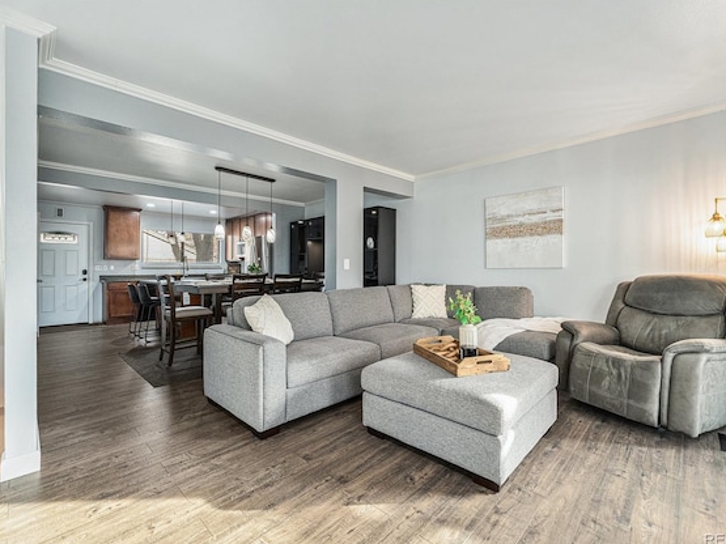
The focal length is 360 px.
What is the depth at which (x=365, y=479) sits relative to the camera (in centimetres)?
190

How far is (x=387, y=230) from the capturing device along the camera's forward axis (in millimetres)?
5649

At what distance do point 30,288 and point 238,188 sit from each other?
469 centimetres

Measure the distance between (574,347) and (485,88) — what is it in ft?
7.13

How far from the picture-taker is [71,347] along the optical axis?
5039mm

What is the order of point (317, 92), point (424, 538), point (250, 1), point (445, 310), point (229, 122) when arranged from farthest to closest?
1. point (445, 310)
2. point (229, 122)
3. point (317, 92)
4. point (250, 1)
5. point (424, 538)

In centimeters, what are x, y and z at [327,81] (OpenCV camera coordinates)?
(-26, -143, 267)

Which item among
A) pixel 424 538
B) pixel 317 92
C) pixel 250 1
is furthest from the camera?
pixel 317 92

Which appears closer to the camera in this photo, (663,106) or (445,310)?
(663,106)

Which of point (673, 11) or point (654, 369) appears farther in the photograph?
point (654, 369)

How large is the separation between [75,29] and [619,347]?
14.6 feet

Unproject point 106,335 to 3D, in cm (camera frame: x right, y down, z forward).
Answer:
(-421, 104, 594)

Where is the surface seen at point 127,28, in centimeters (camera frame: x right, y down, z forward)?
(-137, -143, 210)

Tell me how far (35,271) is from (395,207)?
4576mm

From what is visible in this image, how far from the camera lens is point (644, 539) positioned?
1.44 m

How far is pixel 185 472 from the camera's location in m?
1.98

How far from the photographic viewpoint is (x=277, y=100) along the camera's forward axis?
2.98 metres

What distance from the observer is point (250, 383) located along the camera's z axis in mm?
2416

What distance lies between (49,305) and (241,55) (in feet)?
22.9

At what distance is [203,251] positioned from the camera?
888cm

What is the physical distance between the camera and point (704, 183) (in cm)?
309

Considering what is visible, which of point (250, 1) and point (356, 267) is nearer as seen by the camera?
point (250, 1)

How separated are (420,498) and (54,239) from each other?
8.20 m
